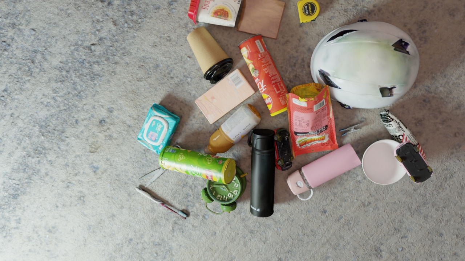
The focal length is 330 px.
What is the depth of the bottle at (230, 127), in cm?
94.1
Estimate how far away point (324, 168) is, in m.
0.878
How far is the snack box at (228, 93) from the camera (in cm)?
95.0
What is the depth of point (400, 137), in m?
0.838
